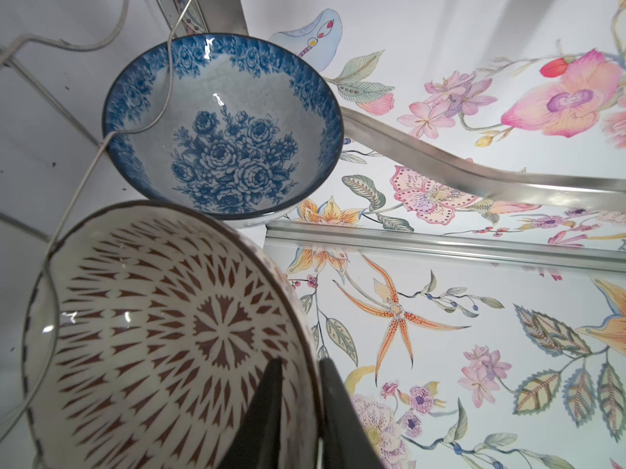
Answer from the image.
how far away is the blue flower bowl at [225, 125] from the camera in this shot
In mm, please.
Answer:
174 mm
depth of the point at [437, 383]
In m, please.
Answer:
0.48 m
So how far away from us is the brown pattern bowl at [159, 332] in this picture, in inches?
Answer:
5 in
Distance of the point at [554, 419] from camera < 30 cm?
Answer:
no
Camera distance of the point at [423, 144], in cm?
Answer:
19 cm
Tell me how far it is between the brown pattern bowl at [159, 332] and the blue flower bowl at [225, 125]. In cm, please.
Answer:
13 cm
